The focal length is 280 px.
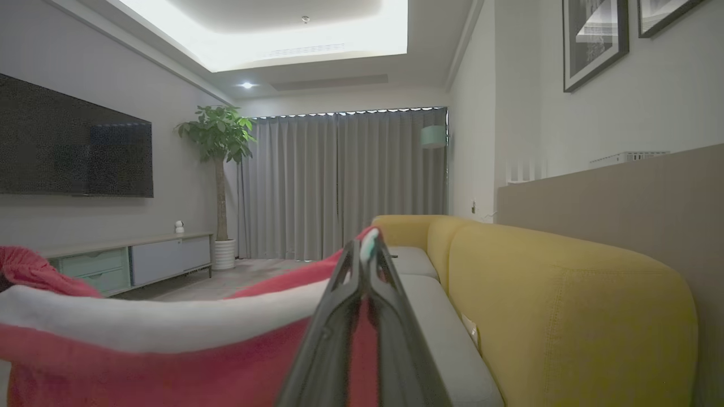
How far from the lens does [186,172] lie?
3127mm

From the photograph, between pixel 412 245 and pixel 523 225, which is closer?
pixel 523 225

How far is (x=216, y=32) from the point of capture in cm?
278.5

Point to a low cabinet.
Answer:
(130, 260)

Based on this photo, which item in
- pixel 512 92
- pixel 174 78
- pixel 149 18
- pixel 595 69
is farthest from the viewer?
pixel 174 78

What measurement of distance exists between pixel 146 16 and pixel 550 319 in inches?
140.86

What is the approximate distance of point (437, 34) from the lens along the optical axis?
2.591 metres

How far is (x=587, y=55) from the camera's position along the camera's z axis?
1198 millimetres

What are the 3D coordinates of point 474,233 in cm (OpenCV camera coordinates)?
(50.5, 3.3, 125.8)

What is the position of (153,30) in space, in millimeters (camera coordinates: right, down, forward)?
(-1911, -1795, 2442)

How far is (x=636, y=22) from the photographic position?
3.104ft

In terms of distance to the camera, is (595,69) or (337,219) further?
(337,219)

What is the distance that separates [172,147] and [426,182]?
9.907ft

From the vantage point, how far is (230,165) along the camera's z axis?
12.783 feet

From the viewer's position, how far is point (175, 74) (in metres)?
2.945

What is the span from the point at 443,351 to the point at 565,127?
54.90 inches

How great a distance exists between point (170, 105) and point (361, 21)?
2.171 meters

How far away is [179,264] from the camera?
2582 mm
